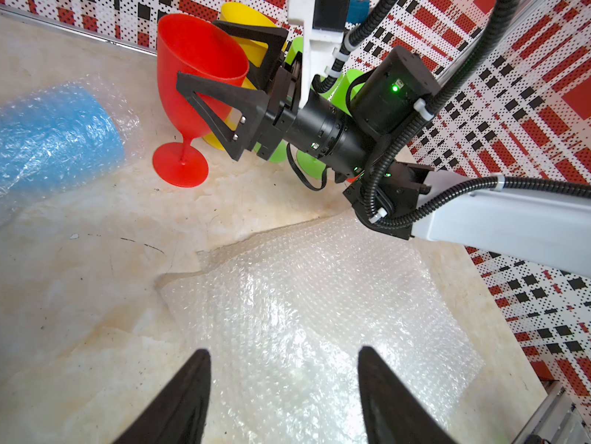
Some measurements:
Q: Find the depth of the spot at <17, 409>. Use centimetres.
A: 18.0 cm, roughly.
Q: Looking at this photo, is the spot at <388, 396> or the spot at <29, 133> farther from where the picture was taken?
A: I'd go with the spot at <29, 133>.
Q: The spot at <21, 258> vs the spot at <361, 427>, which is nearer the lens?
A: the spot at <21, 258>
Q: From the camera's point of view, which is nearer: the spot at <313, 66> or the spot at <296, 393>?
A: the spot at <313, 66>
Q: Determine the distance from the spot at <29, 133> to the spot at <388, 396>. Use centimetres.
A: About 30.6 cm, straight-line.
